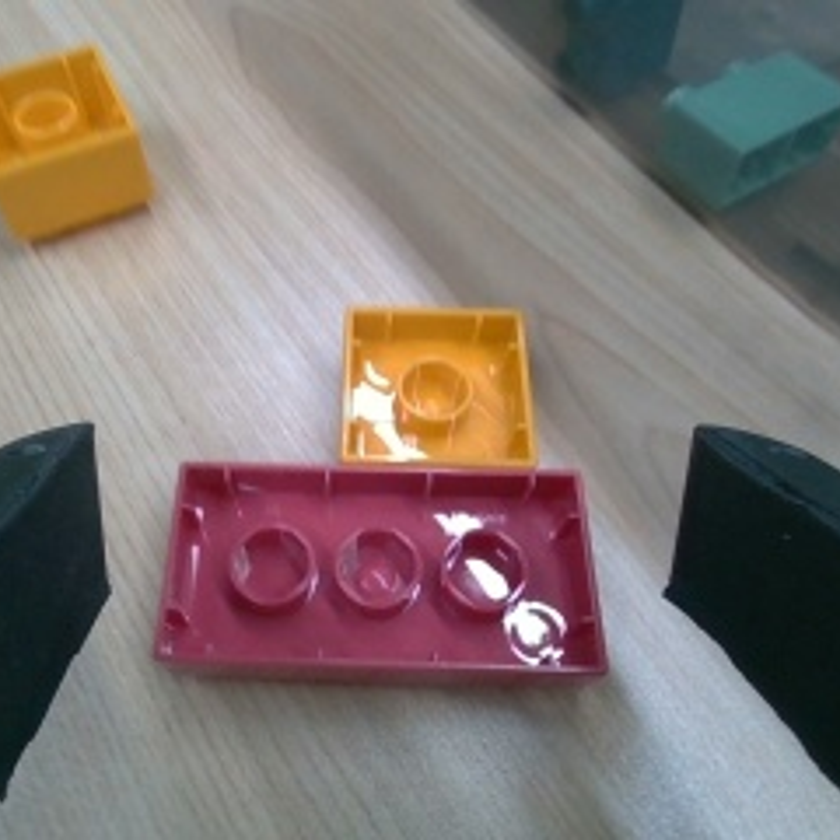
How wide does the teal plastic building block located at (754, 124) measure? Use cm.
That'd be about 2.5 centimeters.
What distance separates the teal plastic building block located at (754, 124) from the camera? Use cm.
Roughly 15.0 centimeters.
